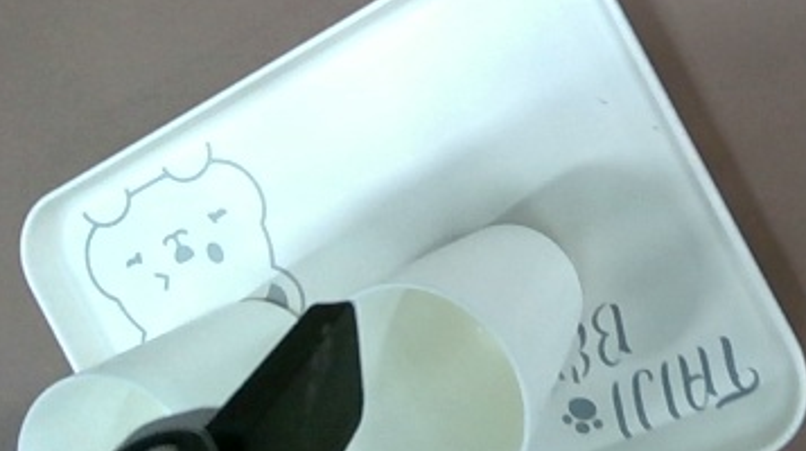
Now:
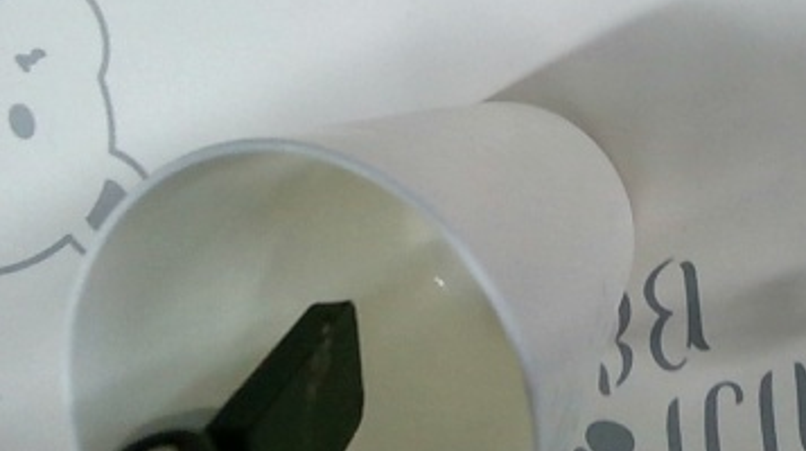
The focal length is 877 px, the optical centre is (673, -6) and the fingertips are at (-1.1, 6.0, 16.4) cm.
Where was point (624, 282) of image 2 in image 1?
[579, 318]
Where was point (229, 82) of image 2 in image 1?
[340, 220]
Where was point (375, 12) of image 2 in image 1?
[420, 174]
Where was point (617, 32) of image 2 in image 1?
[560, 180]
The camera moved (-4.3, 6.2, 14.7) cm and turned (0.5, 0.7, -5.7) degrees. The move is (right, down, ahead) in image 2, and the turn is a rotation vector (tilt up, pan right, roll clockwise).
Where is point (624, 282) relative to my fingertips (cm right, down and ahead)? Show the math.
Same point in image 1: (579, 318)
Lens distortion: small
With the camera's turn undone = (579, 318) rotated by (-0.5, -0.7, 5.7) degrees = (536, 316)
Parallax in x = 536 - 624 = -88 px
Pixels from centre = 536 - 673 = -137 px
Depth = (focal length × move right - pixels from centre × move ahead) / parallax = (877 × (-4.3) - (-137) × 14.7) / (-88) = (-3771.1 - (-2013.9)) / (-88) = -1757.2 / (-88) = 20.0 cm
Right of the camera = (x - centre x) × depth / focal length = (624 - 673) × 20.0 / 877 = -1.1 cm
Down from the camera = (y - centre y) × depth / focal length = (282 - (-6)) × 20.0 / 877 = 6.6 cm
From the fingertips = (right, down, depth) - fingertips = (-1.1, 6.6, 20.0) - (-1.1, 6.0, 16.4) = (0.0, 0.6, 3.6) cm
If I closed now, would that point be between the fingertips? no
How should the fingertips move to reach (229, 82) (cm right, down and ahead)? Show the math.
Same point in image 1: (340, 220)
Lens distortion: small
With the camera's turn undone = (340, 220) rotated by (-0.5, -0.7, 5.7) degrees = (306, 194)
Parallax in y = 194 - 82 = 112 px
Pixels from centre = 194 - (-6) = 200 px
Depth = (focal length × move down - pixels from centre × move ahead) / parallax = (877 × 6.2 - 200 × 14.7) / 112 = (5437.4 - 2940) / 112 = 2497.4 / 112 = 22.3 cm
Right of the camera = (x - centre x) × depth / focal length = (229 - 673) × 22.3 / 877 = -11.3 cm
Down from the camera = (y - centre y) × depth / focal length = (82 - (-6)) × 22.3 / 877 = 2.2 cm
From the fingertips = (right, down, depth) - fingertips = (-11.3, 2.2, 22.3) - (-1.1, 6.0, 16.4) = (-10.2, -3.8, 5.9) cm
If I closed now, would that point be between the fingertips? no
